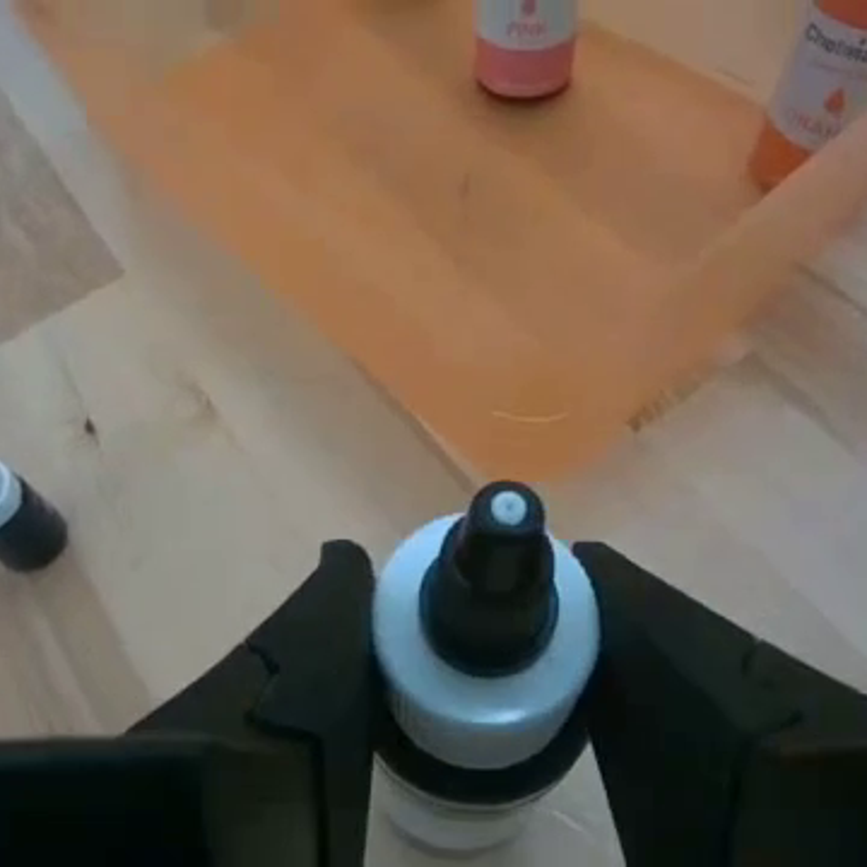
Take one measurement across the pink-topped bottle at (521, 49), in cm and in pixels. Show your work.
Physical size ≈ 3.2 cm
Edge pixels: (478, 49), (574, 49)
Apparent size = 574 - 478 = 96 px
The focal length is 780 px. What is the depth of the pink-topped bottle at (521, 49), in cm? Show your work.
Depth = focal length * physical size / apparent size = 780 * 3.2 / 96 = 26.0 cm
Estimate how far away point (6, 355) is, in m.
0.247
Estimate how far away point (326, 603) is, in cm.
8.5
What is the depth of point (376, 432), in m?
0.217
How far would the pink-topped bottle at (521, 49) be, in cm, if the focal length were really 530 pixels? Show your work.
Depth = focal length * physical size / apparent size = 530 * 3.2 / 96 = 17.7 cm
